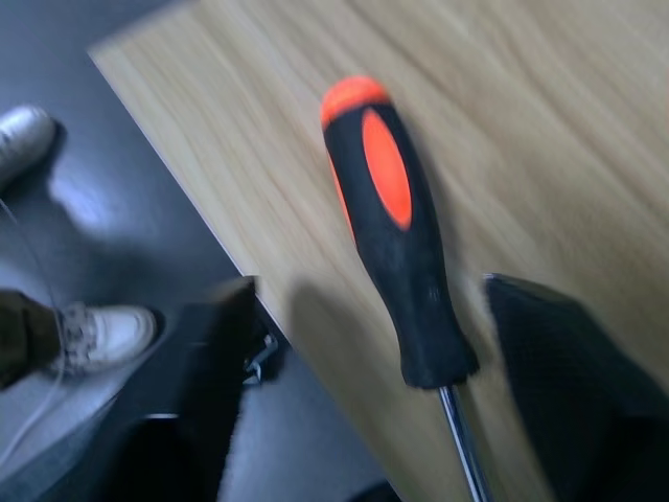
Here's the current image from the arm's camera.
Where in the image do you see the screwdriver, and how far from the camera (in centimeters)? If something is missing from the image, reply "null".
(393, 241), 10.8 cm

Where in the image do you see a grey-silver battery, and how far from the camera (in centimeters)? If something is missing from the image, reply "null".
null

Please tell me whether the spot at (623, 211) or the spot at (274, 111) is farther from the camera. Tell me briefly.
The spot at (274, 111) is further.

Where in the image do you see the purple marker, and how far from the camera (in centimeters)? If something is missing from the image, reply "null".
null

